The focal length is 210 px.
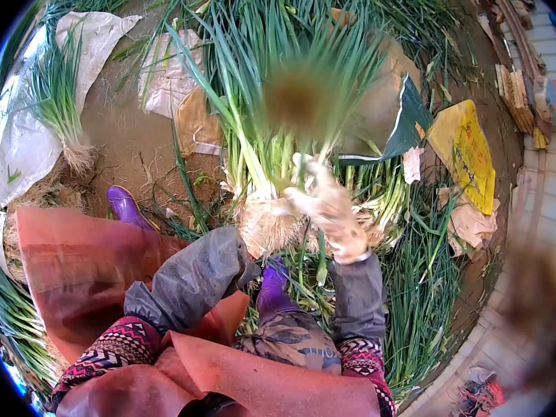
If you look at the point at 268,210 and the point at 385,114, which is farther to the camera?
the point at 385,114

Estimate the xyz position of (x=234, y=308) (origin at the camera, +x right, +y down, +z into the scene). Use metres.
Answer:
(-0.109, 0.245, 0.473)

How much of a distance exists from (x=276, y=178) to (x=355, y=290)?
242mm

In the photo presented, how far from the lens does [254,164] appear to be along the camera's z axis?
37.5cm

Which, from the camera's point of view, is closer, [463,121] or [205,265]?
[205,265]

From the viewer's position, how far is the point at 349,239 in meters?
0.306

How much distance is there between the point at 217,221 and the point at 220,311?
25.6 centimetres

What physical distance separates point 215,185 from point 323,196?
0.395 m

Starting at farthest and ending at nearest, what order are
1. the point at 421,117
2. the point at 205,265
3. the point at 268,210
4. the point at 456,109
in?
1. the point at 456,109
2. the point at 421,117
3. the point at 268,210
4. the point at 205,265

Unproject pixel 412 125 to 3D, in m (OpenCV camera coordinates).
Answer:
(0.362, -0.225, 0.461)

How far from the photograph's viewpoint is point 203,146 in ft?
1.899

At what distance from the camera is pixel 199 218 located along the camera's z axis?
1.975ft

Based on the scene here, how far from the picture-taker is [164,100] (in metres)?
0.524

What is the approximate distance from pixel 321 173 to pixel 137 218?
1.728ft

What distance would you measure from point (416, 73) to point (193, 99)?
32.48 inches

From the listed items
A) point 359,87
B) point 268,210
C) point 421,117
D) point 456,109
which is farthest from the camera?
point 456,109

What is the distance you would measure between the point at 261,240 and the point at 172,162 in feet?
1.385

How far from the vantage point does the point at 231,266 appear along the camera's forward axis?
0.309 metres

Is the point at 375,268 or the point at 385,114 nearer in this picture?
the point at 375,268

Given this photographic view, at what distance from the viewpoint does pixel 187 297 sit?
281 millimetres

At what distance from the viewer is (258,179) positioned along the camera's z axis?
36.9cm

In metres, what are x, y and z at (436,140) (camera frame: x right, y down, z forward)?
(0.651, -0.279, 0.666)

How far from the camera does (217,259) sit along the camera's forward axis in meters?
0.307
